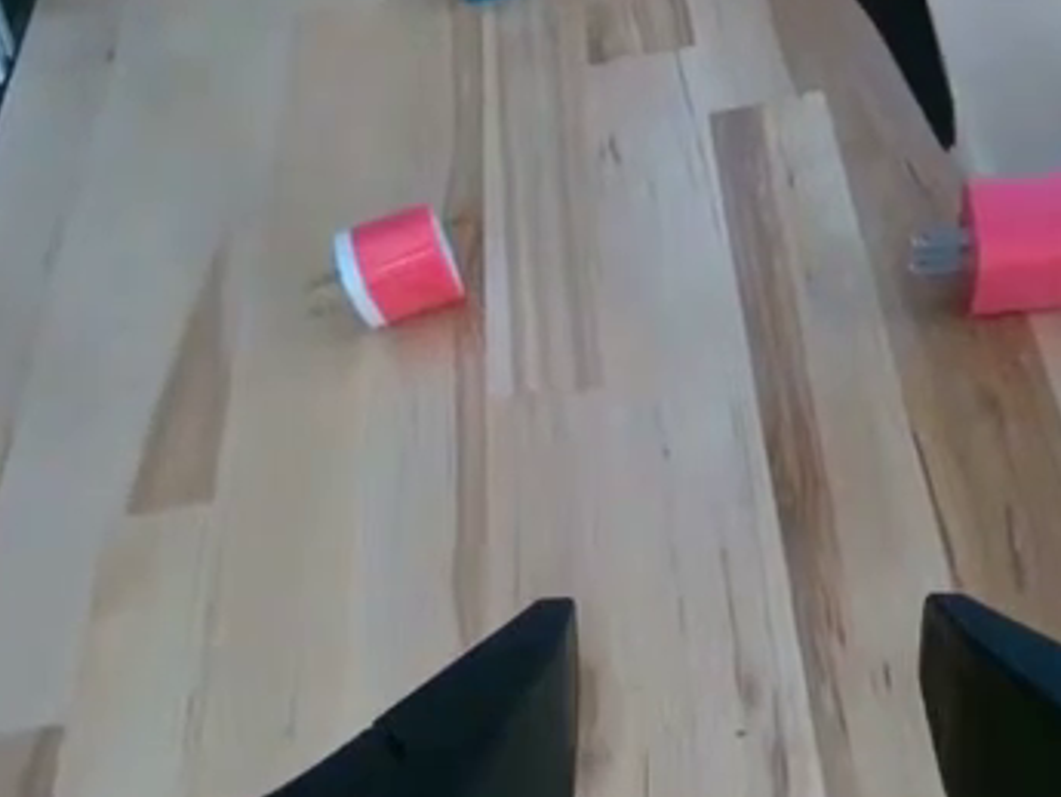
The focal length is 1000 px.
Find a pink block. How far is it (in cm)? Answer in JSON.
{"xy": [1034, 216], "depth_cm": 29.2}
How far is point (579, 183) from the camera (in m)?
0.372
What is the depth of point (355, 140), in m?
0.404
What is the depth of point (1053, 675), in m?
0.083
